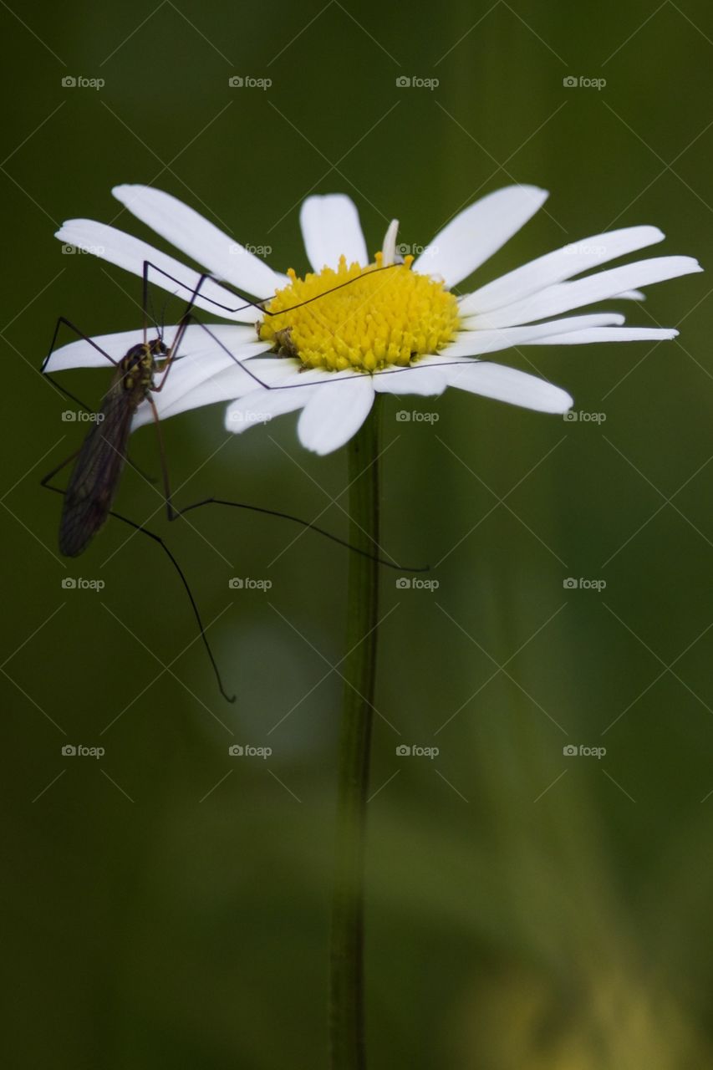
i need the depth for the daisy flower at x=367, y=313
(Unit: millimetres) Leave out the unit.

108

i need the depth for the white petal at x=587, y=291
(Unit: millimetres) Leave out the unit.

104

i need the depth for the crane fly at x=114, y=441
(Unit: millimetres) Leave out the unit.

107

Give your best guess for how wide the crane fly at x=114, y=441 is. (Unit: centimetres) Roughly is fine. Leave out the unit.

3

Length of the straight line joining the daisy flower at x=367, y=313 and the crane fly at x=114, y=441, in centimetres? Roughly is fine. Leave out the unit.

2

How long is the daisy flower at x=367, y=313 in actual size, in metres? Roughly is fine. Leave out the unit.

0.05

